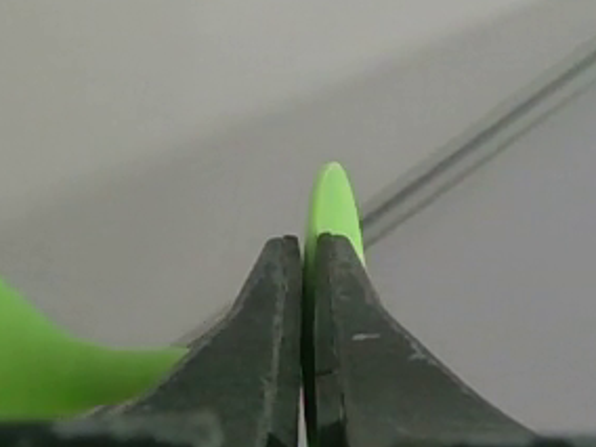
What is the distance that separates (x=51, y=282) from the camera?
0.589 meters

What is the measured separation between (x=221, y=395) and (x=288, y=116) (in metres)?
0.500

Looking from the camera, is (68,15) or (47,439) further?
(68,15)

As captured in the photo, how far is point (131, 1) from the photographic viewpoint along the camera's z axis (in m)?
0.386

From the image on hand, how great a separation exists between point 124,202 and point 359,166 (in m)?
0.247

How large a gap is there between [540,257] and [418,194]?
0.401 ft

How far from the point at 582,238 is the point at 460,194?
11.5 centimetres

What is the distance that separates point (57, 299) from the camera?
2.027 ft

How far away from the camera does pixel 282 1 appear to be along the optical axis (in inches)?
17.92

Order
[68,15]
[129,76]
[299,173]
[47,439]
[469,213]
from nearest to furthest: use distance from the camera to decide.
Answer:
[47,439] → [68,15] → [129,76] → [299,173] → [469,213]

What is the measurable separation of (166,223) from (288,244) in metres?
0.478

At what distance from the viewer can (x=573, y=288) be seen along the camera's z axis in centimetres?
79.6

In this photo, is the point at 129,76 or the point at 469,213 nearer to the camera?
the point at 129,76

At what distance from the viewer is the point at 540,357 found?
0.796 metres

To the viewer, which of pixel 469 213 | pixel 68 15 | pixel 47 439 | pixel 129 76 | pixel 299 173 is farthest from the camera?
pixel 469 213

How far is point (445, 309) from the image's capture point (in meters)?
0.826

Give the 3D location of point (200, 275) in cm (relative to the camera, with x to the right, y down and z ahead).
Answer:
(-7.8, 4.1, 74.6)

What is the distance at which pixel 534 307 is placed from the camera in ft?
2.636

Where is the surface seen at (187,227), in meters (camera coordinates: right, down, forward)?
(-0.076, 0.002, 0.640)

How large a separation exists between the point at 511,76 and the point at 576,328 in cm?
22.6

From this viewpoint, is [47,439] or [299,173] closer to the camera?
[47,439]

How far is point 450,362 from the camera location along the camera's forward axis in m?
0.819

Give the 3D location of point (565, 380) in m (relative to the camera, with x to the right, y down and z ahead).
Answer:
(0.231, 0.134, 0.787)
